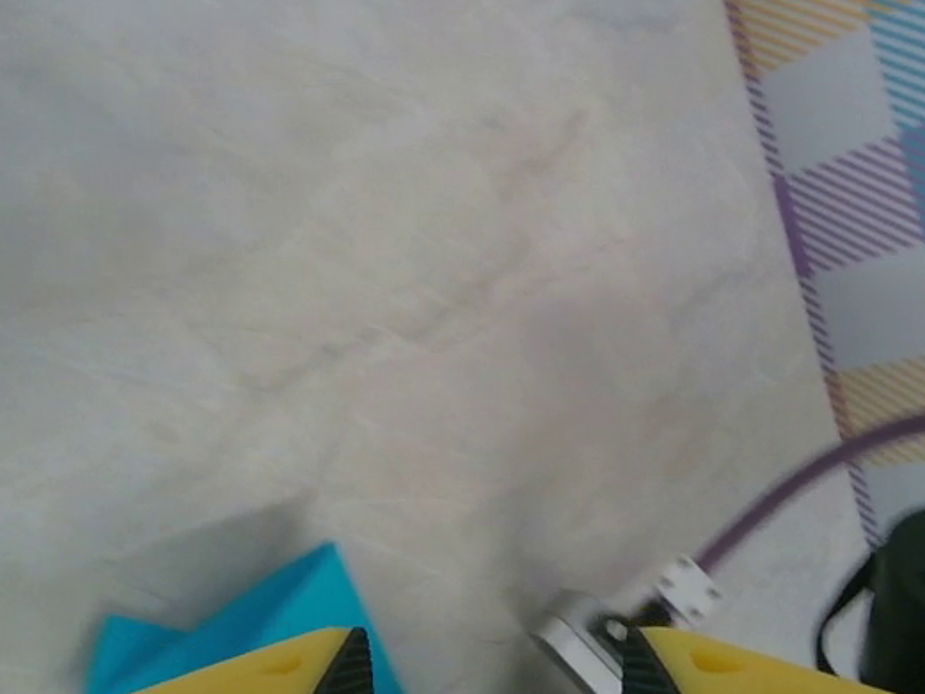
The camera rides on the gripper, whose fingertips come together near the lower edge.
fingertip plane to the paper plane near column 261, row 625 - 63 mm
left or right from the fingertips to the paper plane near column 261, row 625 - left
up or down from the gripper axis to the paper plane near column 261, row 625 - down
